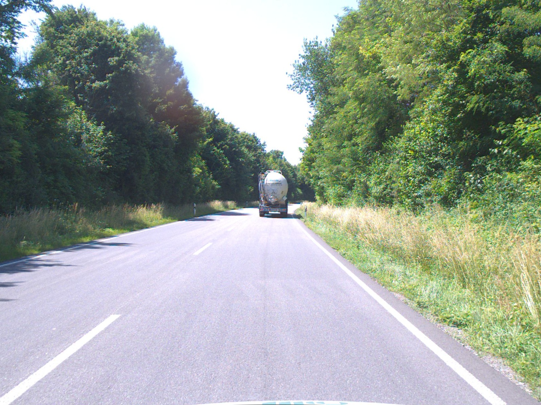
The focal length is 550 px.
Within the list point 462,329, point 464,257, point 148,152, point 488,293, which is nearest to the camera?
point 462,329

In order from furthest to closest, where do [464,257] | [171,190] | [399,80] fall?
1. [171,190]
2. [399,80]
3. [464,257]

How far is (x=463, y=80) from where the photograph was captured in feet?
58.1

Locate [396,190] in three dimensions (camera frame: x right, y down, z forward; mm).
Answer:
(6034, -569, 26037)

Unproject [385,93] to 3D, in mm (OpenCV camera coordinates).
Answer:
(5691, -5156, 26881)

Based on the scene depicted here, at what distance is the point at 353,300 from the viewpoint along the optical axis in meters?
8.43

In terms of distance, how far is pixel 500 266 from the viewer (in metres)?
7.89

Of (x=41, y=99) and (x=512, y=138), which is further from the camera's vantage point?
(x=41, y=99)

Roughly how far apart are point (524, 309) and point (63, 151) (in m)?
27.4

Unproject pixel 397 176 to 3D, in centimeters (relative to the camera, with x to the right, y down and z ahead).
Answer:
(609, -119, 2609)

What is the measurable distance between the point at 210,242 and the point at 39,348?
1365 cm

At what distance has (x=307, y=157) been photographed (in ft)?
211

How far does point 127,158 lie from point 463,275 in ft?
118

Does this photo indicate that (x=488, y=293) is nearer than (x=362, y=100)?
Yes

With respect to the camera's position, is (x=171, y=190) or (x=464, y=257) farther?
(x=171, y=190)

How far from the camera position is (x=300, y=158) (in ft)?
216

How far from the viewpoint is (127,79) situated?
129 ft

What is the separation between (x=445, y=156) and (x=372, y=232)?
18.3 feet

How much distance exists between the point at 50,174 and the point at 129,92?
11389mm

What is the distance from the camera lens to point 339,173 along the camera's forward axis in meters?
43.5

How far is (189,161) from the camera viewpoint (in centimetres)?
5826

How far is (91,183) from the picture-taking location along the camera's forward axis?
115 ft

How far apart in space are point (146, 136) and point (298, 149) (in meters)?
25.5
